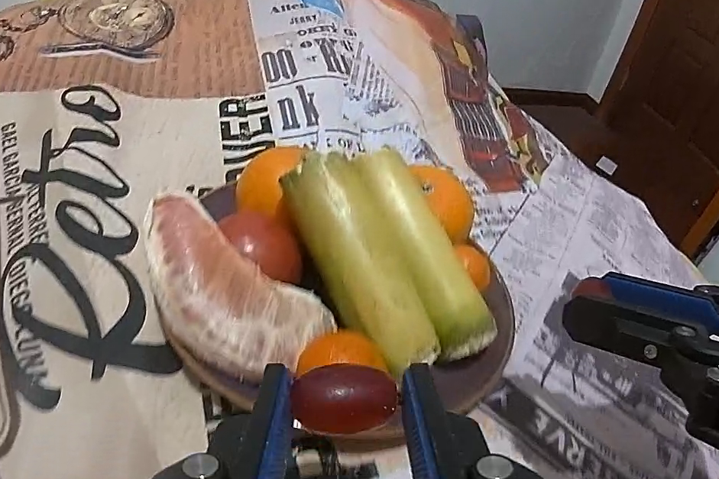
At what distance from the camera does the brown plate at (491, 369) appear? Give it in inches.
about 8.6 in
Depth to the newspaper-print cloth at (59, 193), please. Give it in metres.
about 0.257 m
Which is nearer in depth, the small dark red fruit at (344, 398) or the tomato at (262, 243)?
the small dark red fruit
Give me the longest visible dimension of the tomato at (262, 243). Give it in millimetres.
about 44 mm
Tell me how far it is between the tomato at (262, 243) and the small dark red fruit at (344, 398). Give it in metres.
about 0.115 m
